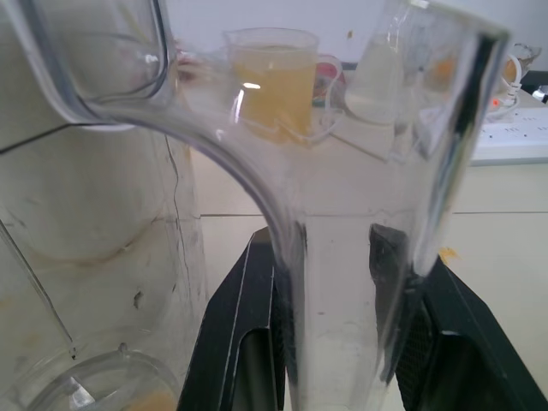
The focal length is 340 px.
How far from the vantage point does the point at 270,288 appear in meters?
0.07

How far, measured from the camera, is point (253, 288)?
0.218 ft

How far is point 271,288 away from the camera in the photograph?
68 millimetres
